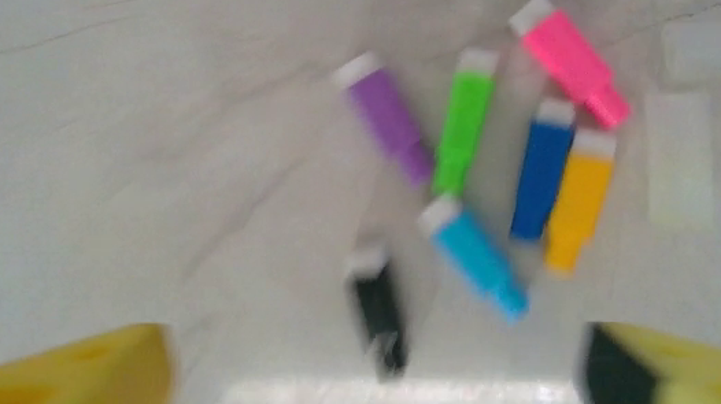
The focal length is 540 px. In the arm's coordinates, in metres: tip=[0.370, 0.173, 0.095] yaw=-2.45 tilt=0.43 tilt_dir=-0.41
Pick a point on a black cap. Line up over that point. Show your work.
Black cap: pixel (379, 311)
Going straight down, the gripper lands at: (428, 239)
Error right in the image ≈ -0.014 m
Error up in the image ≈ -0.021 m
Image right, in the arm's axes = (cos(yaw), sin(yaw)) = (cos(-2.45), sin(-2.45)) = (-0.770, -0.638)
Image up, in the arm's axes = (-sin(yaw), cos(yaw)) = (0.638, -0.770)
Move = error right · image right + error up · image up = -0.014 · (-0.770, -0.638) + (-0.021) · (0.638, -0.770) = (-0.003, 0.025) m
Target = tip + move = (0.370, 0.173) + (-0.003, 0.025) = (0.367, 0.198) m
Length of the move = √((-0.003)² + 0.025²) = 0.025 m
Lined up already (within 0.02 m)? 0.025 ≥ 0.02, so no
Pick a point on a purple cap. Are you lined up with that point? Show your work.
Purple cap: pixel (387, 117)
Going straight down, the gripper lands at: (428, 239)
Error right in the image ≈ -0.012 m
Error up in the image ≈ 0.039 m
Image right, in the arm's axes = (cos(yaw), sin(yaw)) = (cos(-2.45), sin(-2.45)) = (-0.770, -0.638)
Image up, in the arm's axes = (-sin(yaw), cos(yaw)) = (0.638, -0.770)
Move = error right · image right + error up · image up = -0.012 · (-0.770, -0.638) + 0.039 · (0.638, -0.770) = (0.034, -0.022) m
Target = tip + move = (0.370, 0.173) + (0.034, -0.022) = (0.404, 0.151) m
Length of the move = √(0.034² + (-0.022)²) = 0.040 m
Lined up (within 0.02 m)? 0.040 ≥ 0.02, so no
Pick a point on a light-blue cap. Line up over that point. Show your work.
Light-blue cap: pixel (474, 256)
Going straight down, the gripper lands at: (428, 239)
Error right in the image ≈ 0.015 m
Error up in the image ≈ -0.002 m
Image right, in the arm's axes = (cos(yaw), sin(yaw)) = (cos(-2.45), sin(-2.45)) = (-0.770, -0.638)
Image up, in the arm's axes = (-sin(yaw), cos(yaw)) = (0.638, -0.770)
Move = error right · image right + error up · image up = 0.015 · (-0.770, -0.638) + (-0.002) · (0.638, -0.770) = (-0.013, -0.008) m
Target = tip + move = (0.370, 0.173) + (-0.013, -0.008) = (0.357, 0.165) m
Length of the move = √((-0.013)² + (-0.008)²) = 0.015 m
Lined up already (within 0.02 m)? 0.015 < 0.02, so yes
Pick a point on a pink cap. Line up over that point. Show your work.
Pink cap: pixel (568, 62)
Going straight down, the gripper lands at: (428, 239)
Error right in the image ≈ 0.040 m
Error up in the image ≈ 0.054 m
Image right, in the arm's axes = (cos(yaw), sin(yaw)) = (cos(-2.45), sin(-2.45)) = (-0.770, -0.638)
Image up, in the arm's axes = (-sin(yaw), cos(yaw)) = (0.638, -0.770)
Move = error right · image right + error up · image up = 0.040 · (-0.770, -0.638) + 0.054 · (0.638, -0.770) = (0.004, -0.067) m
Target = tip + move = (0.370, 0.173) + (0.004, -0.067) = (0.374, 0.106) m
Length of the move = √(0.004² + (-0.067)²) = 0.067 m
Lined up already (within 0.02 m)? 0.067 ≥ 0.02, so no
